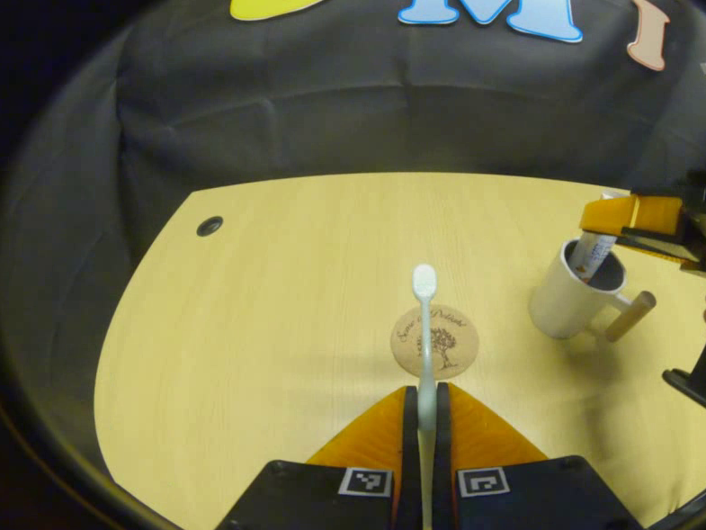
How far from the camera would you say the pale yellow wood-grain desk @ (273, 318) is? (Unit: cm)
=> 40.1 cm
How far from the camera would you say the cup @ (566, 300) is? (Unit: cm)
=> 25.2 cm
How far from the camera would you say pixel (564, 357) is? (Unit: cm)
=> 28.1 cm
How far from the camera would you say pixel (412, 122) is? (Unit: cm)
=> 55.9 cm
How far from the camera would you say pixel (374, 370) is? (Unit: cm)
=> 32.7 cm
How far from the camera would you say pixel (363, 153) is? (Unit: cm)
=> 63.0 cm
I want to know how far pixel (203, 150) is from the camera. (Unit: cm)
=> 63.8 cm
